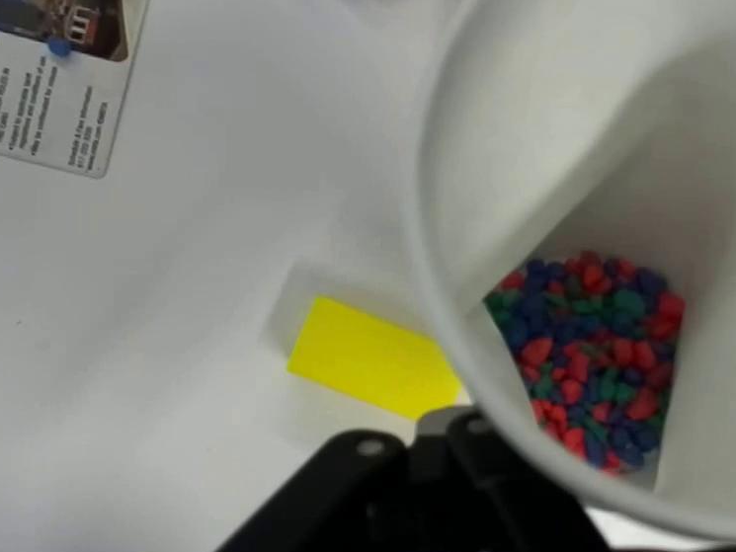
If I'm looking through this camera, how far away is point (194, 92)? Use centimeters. 28.0cm
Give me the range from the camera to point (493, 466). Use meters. 0.104m
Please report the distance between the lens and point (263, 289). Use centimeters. 28.0cm
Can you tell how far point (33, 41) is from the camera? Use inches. 11.1in
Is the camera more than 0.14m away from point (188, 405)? Yes
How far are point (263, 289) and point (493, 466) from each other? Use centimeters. 18.6cm
